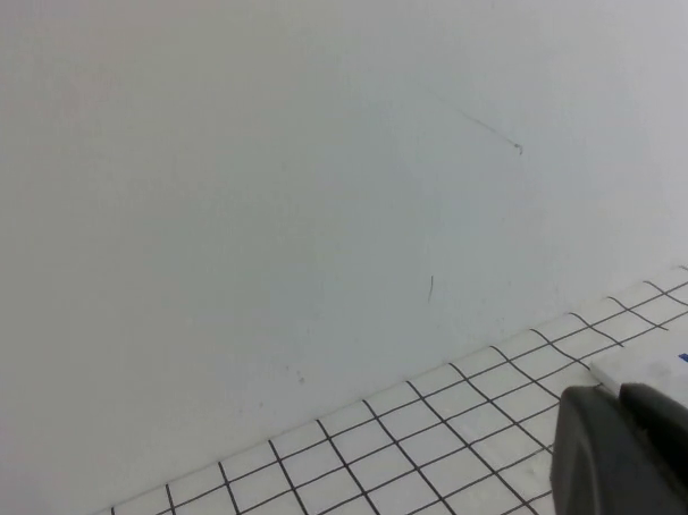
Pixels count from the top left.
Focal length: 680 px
1. Tell me how far it is between the spot at pixel (581, 382) and the book located at (660, 369). Use metres. Digits only.
0.07
2. Tell me how far it is between the spot at pixel (544, 281) and the spot at pixel (124, 244). Use metres. Digits only.
0.42
3. Tell me how far it is between the spot at pixel (369, 219) and the spot at pixel (679, 127). Use metres. Digits only.
0.34
4. Tell me how far it is between the spot at pixel (32, 55) and the spot at pixel (319, 439). Use metres. Digits only.
0.41
